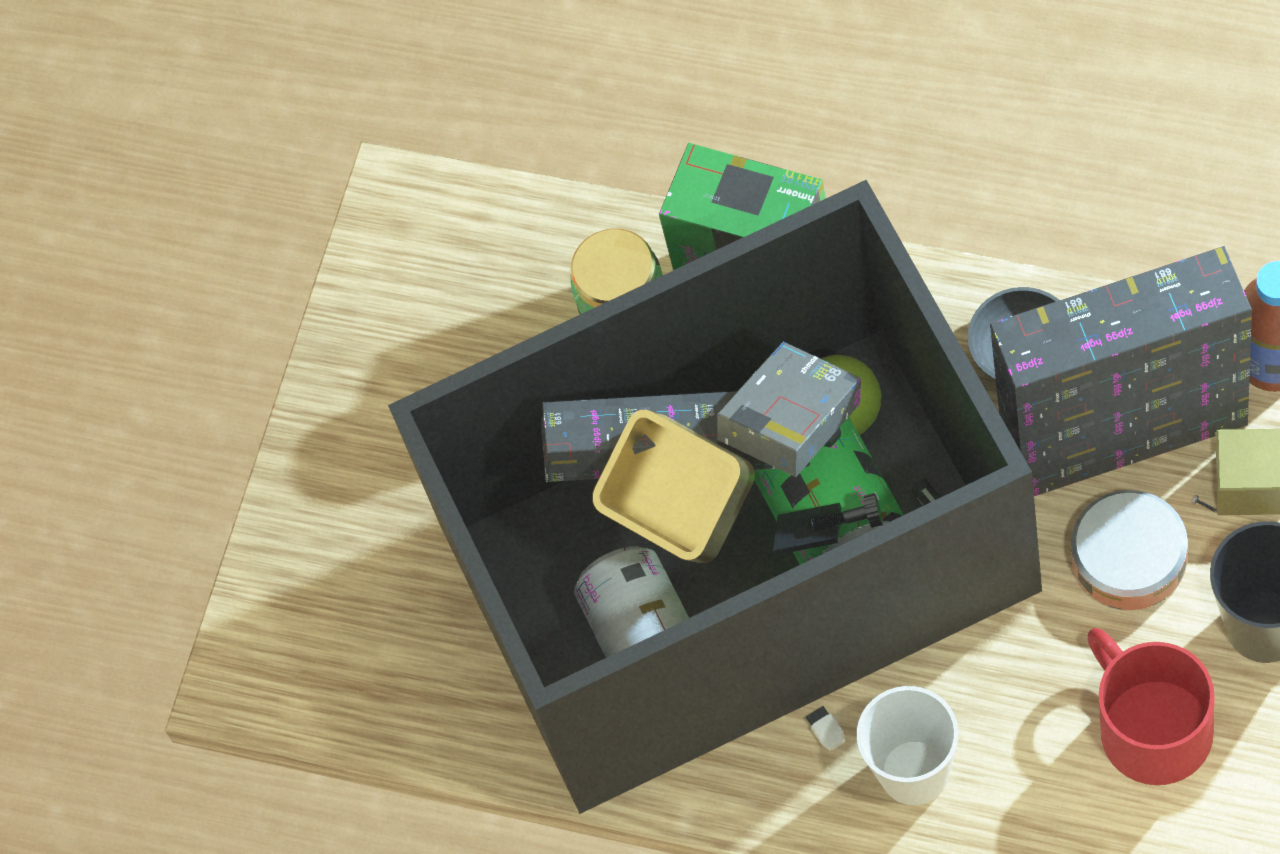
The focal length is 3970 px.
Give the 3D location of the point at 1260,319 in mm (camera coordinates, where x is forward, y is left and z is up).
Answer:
(2898, -453, 78)

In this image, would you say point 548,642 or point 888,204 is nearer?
point 548,642

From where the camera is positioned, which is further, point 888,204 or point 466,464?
point 888,204

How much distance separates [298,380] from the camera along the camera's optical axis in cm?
309.4

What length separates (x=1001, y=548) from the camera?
2.84 metres

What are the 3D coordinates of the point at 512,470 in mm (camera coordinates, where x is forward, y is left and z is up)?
(2974, 95, -33)

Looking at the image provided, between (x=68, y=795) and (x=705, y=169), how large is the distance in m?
1.14

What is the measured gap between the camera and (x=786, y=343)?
2856 millimetres

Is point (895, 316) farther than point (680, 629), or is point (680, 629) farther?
point (895, 316)

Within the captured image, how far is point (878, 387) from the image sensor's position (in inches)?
117.32

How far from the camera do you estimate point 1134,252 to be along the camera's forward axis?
3.86 meters

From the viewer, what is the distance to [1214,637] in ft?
9.56

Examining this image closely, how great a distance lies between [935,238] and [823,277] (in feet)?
3.20

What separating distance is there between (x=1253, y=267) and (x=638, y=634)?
45.41 inches

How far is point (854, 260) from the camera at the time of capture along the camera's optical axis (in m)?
2.93

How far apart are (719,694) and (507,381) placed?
271mm

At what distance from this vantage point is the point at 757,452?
2.81m
